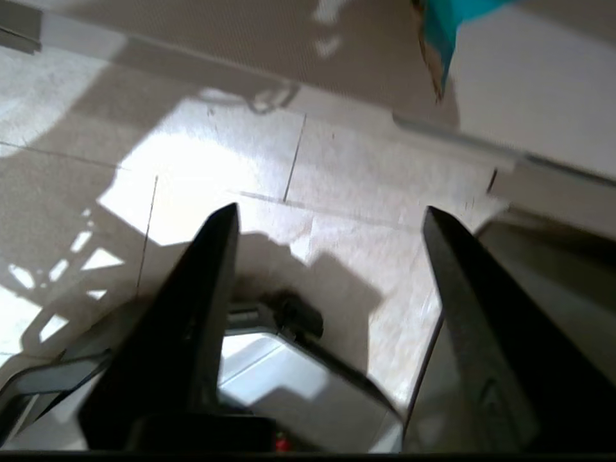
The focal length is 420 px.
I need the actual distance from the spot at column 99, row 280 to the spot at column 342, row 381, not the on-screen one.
43.1 cm
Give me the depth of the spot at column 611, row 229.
53.7 cm
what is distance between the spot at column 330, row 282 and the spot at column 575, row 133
53.1 cm
